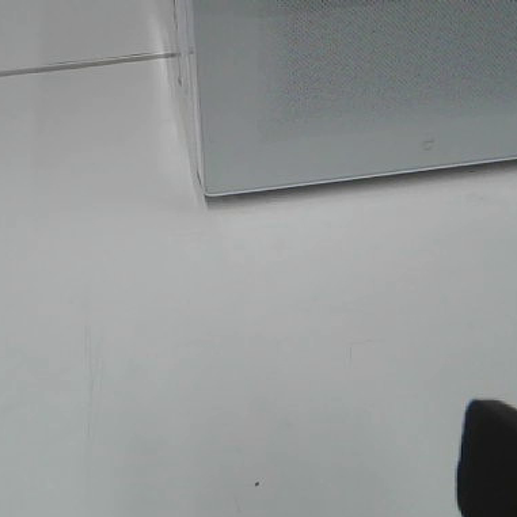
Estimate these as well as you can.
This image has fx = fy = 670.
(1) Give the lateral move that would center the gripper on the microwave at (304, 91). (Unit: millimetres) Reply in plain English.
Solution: 80mm right to line up with the microwave at (304, 91).
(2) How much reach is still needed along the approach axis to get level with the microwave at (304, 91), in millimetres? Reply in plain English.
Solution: Around 385mm to go.
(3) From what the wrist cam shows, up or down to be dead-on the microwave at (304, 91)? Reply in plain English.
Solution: Up, as the camera sees it.
